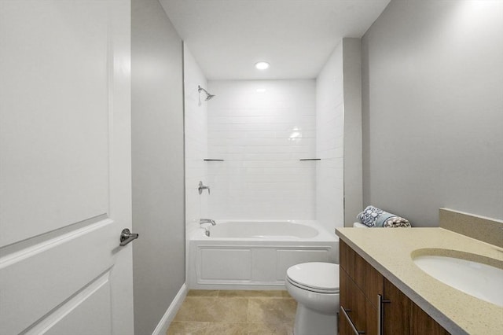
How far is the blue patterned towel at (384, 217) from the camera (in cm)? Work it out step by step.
Endpoints: (363, 209), (410, 227)
Physical span ≈ 34.0 cm
Apparent span = √((410 − 363)² + (227 − 209)²) = 50 px
Focal length ≈ 240 px
Depth = focal length × physical span / apparent span = 240 × 34.0 / 50 = 163.2 cm
